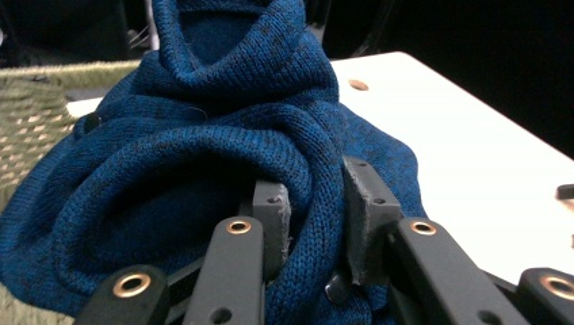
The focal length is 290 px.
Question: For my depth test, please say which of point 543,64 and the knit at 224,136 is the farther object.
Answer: Point 543,64.

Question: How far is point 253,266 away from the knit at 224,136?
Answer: 4.1 cm.

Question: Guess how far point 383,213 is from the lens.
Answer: 7.8 cm.

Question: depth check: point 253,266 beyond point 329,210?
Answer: No.

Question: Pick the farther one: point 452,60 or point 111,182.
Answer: Point 452,60.

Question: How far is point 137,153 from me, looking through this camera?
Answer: 8.3 cm.

